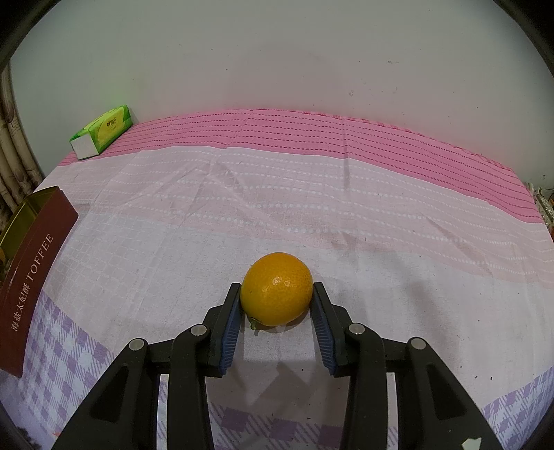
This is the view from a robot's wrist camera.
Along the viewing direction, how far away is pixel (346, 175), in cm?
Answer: I'd estimate 20.2 centimetres.
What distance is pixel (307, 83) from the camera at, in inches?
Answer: Roughly 11.1 inches.
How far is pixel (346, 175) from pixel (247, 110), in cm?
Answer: I'd say 22.6 centimetres.
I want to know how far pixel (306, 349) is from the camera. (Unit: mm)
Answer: It's about 105 millimetres away.
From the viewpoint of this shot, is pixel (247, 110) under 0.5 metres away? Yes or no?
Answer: yes
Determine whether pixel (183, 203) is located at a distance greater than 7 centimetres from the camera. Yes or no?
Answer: yes
